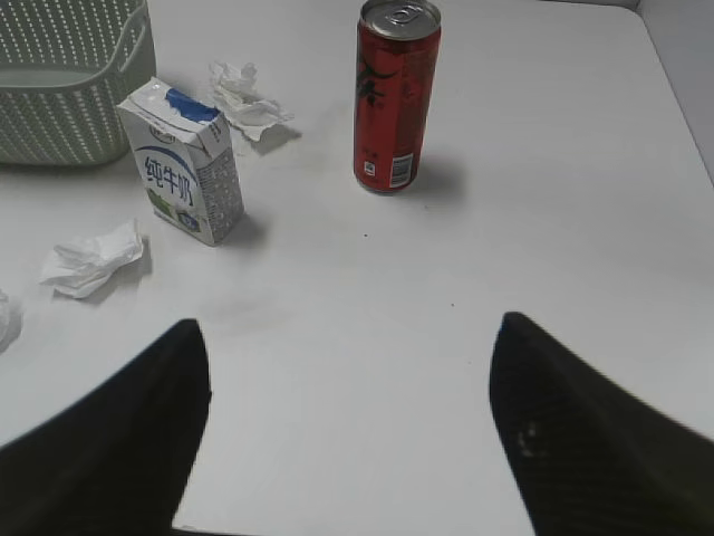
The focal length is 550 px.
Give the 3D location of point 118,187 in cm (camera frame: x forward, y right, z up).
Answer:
(45.6, -19.9, 5.0)

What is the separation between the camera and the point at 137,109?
360mm

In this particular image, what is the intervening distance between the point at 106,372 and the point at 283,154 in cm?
22.8

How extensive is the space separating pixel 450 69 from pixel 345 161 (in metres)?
0.17

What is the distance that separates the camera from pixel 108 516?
75 millimetres

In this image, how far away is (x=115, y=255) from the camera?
39.3 cm

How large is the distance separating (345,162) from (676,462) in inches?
16.82

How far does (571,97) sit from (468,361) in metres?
0.32

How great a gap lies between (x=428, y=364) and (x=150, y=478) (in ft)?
0.95

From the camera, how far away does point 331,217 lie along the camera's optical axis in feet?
1.45

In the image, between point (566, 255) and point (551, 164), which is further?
point (551, 164)

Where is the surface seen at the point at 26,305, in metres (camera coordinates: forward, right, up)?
(0.386, -0.233, -0.040)

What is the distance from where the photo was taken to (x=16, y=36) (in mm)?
520

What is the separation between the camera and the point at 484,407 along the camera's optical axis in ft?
1.14

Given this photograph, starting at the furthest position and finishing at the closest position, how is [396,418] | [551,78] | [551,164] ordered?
[551,78] > [551,164] > [396,418]

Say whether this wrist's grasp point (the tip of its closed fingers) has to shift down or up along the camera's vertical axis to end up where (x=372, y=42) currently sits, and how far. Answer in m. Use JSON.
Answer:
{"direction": "up", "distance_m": 0.157}

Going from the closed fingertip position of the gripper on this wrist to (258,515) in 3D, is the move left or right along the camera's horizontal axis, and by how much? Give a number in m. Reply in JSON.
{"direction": "left", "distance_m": 0.055}

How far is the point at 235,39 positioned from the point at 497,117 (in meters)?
0.29

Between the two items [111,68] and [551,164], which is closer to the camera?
[111,68]

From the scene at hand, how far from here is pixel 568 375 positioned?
3.57 inches

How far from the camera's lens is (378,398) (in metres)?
0.35

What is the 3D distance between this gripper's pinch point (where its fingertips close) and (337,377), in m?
0.24

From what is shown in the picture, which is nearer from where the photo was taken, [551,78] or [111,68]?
[111,68]

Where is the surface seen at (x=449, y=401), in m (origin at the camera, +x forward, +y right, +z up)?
(0.349, 0.057, -0.098)

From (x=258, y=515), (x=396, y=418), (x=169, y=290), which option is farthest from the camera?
(x=169, y=290)

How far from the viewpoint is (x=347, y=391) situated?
0.35 meters

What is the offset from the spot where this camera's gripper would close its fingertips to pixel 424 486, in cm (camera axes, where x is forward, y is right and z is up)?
(19.6, 3.9, -11.2)
